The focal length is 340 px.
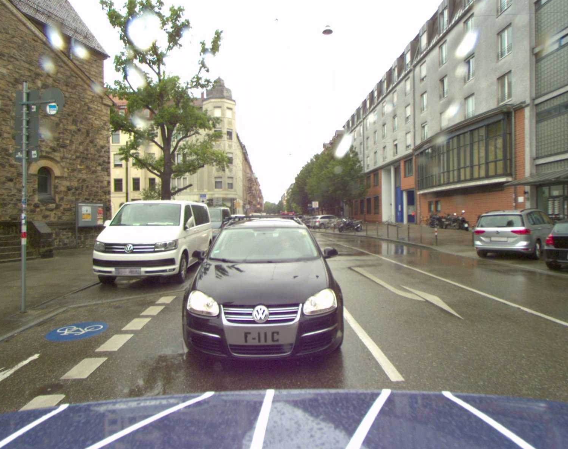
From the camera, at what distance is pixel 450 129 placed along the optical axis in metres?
24.6

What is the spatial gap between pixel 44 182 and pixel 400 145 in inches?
1312

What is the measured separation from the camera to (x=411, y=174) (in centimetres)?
3548

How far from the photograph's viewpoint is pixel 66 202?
13895mm

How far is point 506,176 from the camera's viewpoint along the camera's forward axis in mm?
20593

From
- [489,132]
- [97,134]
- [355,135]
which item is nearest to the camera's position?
[97,134]

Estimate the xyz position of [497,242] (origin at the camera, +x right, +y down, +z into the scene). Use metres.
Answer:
(6.99, 0.59, 11.59)

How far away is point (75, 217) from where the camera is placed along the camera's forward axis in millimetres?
13934

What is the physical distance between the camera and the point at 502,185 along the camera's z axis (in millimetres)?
21551

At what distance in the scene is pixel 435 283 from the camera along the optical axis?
8527 mm

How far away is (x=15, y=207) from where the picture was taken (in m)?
12.1

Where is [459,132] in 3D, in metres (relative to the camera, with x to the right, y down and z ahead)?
(12.05, -6.36, 24.10)

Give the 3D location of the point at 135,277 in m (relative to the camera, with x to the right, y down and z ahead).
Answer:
(-2.99, 1.05, 6.75)

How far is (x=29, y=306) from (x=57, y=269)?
4296 mm

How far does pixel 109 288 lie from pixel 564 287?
10680 mm

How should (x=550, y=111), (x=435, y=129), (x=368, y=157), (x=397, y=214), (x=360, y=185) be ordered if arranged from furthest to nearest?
(x=368, y=157) > (x=360, y=185) > (x=397, y=214) > (x=435, y=129) > (x=550, y=111)

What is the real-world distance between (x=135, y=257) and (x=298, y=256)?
11.0 ft

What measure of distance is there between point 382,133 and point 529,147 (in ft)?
83.8

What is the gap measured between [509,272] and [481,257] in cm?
141

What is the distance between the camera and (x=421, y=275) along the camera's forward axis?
959cm

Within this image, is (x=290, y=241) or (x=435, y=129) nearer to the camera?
(x=290, y=241)

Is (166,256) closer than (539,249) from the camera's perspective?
Yes
